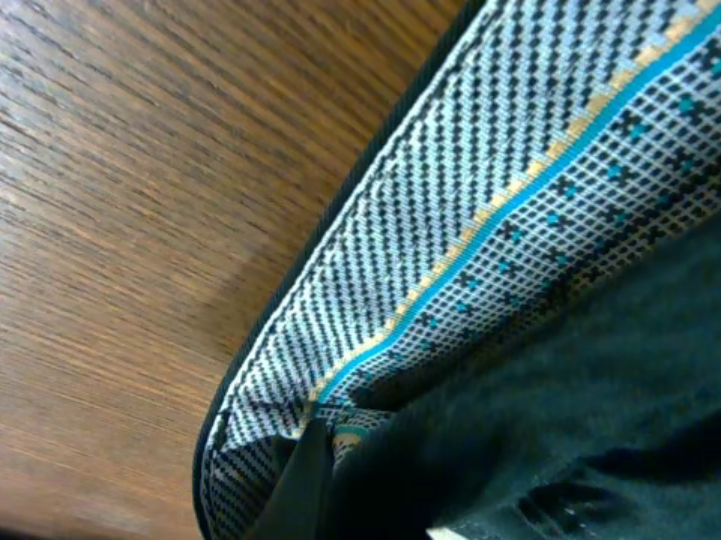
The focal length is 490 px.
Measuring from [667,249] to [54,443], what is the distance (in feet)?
0.52

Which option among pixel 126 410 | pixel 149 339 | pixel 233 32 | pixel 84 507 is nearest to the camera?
pixel 233 32

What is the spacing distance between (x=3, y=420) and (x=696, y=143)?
0.541 feet

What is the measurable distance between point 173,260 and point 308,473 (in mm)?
42

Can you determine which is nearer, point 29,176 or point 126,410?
point 29,176

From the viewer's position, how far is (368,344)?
0.10 meters

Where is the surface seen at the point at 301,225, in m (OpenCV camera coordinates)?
(-0.010, -0.007, 0.078)

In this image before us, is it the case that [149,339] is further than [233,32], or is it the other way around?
[149,339]

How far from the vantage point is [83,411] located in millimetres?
122

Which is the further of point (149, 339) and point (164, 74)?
point (149, 339)

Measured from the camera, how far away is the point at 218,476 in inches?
4.24

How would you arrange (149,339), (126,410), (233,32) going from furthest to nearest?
(126,410) → (149,339) → (233,32)

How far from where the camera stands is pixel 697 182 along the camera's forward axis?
0.237 ft

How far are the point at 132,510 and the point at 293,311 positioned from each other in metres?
0.13

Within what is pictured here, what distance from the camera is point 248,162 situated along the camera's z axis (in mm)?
70

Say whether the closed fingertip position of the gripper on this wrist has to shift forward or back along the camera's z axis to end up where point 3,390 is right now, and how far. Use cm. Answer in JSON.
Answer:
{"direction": "forward", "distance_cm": 2.2}

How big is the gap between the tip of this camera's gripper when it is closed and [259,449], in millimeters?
23

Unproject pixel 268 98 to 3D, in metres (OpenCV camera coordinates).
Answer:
(-0.012, -0.023, 0.063)

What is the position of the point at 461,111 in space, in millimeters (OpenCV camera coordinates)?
(13, -21, 64)

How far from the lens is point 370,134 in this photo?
67mm

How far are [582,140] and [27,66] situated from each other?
0.244ft

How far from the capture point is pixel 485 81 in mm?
62

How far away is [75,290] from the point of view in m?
0.09

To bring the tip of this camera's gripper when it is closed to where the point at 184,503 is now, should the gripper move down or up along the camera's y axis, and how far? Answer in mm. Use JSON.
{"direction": "down", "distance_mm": 45}

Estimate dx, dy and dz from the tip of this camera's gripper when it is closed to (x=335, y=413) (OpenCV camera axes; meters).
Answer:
(-0.001, -0.002, 0.012)

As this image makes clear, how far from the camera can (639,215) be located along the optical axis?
76 mm

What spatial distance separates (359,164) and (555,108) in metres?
0.03
